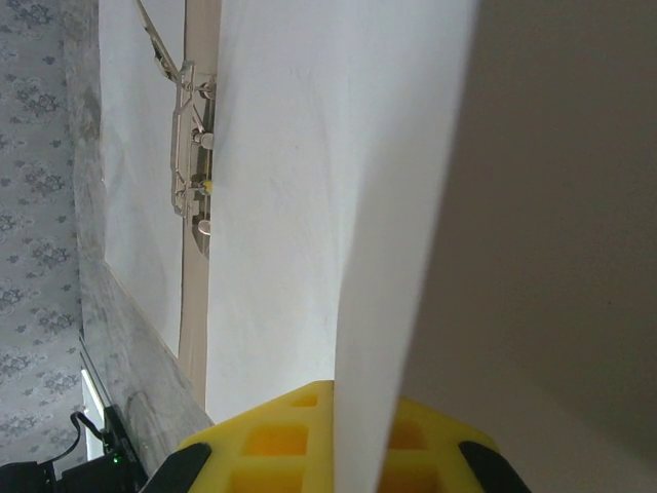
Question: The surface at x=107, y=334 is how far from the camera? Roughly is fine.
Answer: It's about 50 cm away.

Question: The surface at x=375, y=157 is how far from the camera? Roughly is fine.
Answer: It's about 13 cm away.

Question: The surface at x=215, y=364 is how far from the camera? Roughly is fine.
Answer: It's about 25 cm away.

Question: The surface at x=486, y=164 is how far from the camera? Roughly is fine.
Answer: It's about 10 cm away.

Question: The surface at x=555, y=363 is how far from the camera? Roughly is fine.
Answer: It's about 9 cm away.

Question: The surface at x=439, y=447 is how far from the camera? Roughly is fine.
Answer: It's about 6 cm away.

